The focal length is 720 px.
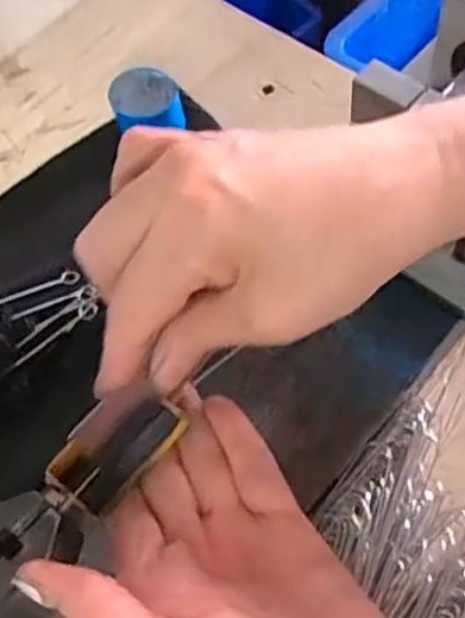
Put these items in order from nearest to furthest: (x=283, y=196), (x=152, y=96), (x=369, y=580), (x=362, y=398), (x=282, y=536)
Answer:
1. (x=283, y=196)
2. (x=282, y=536)
3. (x=369, y=580)
4. (x=362, y=398)
5. (x=152, y=96)

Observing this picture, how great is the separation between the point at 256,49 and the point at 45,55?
0.174 meters

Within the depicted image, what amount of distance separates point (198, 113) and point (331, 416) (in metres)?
0.276

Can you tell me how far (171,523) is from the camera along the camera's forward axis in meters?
0.263

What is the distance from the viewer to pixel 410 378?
1.315 ft

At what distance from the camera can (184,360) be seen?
264 millimetres

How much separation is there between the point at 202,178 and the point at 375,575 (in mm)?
239

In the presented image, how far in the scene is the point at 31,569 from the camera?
221 millimetres

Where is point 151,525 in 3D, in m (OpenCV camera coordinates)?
(-0.030, 0.079, 0.261)

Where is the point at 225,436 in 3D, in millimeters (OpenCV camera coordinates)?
(-3, 50, 281)

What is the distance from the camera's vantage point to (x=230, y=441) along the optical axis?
0.921 ft

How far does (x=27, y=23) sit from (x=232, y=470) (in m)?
0.490

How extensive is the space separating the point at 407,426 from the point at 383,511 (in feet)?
0.171

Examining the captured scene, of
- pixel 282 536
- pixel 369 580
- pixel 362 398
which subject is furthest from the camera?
pixel 362 398

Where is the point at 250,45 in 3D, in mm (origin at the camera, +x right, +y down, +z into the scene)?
(15, -211, 595)

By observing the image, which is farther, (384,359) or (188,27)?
(188,27)

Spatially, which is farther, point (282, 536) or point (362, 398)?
point (362, 398)

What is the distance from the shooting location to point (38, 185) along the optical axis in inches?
21.35

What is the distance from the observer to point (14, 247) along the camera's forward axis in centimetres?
50.7

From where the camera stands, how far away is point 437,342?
16.13 inches

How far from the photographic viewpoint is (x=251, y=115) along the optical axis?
569mm

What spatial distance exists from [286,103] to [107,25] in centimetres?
17.2

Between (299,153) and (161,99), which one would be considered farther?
(161,99)
